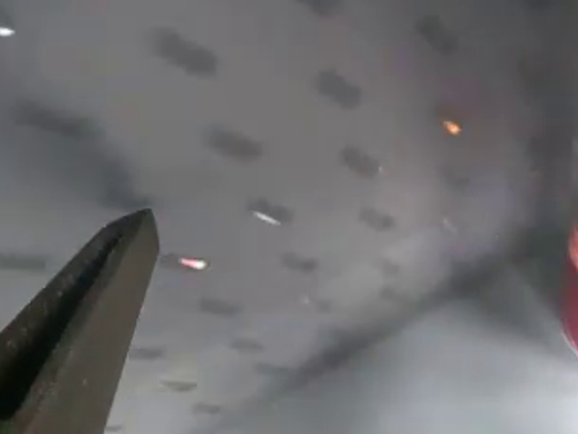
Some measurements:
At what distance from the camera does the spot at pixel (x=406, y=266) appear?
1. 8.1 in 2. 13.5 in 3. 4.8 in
1.
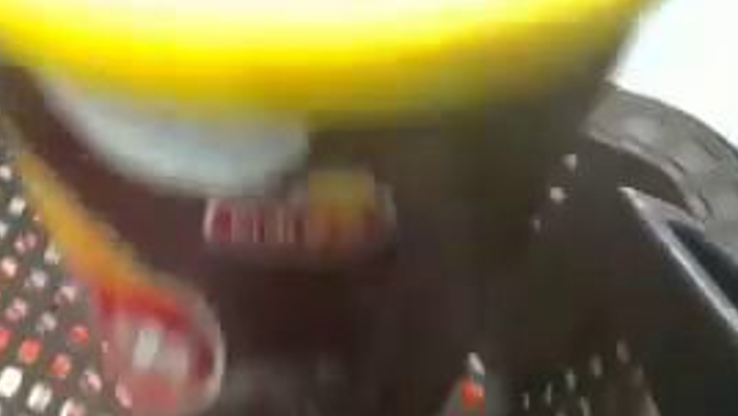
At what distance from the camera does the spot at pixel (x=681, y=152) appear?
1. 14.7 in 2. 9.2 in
2.
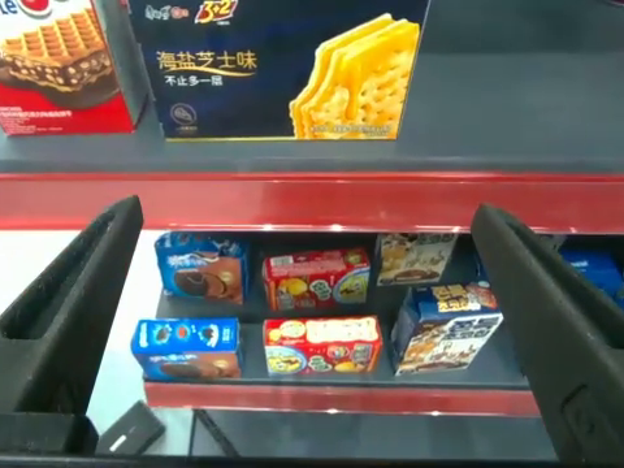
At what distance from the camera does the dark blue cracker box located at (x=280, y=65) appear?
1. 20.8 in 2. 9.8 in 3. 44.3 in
2.
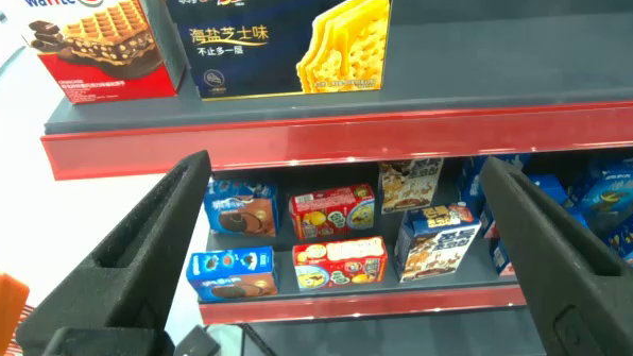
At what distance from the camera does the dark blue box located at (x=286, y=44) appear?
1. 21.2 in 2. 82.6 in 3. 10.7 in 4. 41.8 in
3.
